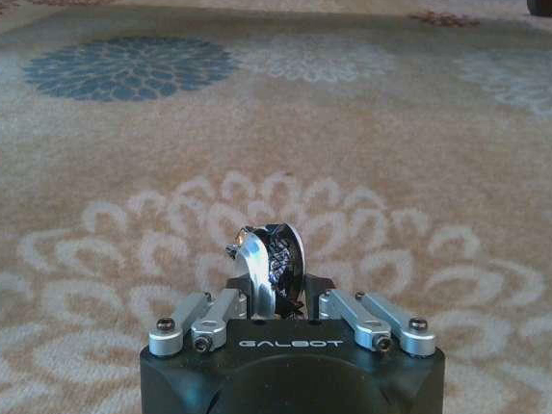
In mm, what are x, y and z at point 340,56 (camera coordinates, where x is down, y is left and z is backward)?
(-301, -128, -750)

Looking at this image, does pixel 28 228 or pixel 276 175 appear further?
pixel 276 175

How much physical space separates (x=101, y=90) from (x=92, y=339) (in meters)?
0.450

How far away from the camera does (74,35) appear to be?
2.648 ft

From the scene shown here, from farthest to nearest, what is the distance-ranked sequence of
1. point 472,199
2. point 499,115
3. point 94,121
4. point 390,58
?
point 390,58 > point 499,115 > point 94,121 > point 472,199

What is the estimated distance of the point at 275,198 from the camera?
1.203ft

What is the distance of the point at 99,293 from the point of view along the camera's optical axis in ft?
0.875

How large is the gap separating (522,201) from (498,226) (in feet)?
0.192

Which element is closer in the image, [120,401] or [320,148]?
[120,401]

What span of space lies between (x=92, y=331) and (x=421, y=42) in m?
0.883

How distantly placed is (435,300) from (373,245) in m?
0.066

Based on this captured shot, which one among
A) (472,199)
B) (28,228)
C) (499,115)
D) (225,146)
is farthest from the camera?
(499,115)

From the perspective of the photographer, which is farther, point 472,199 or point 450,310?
point 472,199

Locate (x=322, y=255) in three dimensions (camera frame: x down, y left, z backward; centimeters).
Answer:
(3.9, -3.7, -30.9)

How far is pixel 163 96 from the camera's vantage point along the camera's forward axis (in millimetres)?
555

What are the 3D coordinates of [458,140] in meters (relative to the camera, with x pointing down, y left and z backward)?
(-0.085, -0.229, -0.482)

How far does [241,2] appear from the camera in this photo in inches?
46.35

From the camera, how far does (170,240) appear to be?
31.3 centimetres

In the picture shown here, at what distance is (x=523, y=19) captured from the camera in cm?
110.3

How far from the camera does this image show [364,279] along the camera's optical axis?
291mm

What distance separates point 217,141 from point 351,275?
9.61 inches

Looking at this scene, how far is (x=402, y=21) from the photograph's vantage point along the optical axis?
40.37 inches

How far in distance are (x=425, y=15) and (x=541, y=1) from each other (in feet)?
1.174
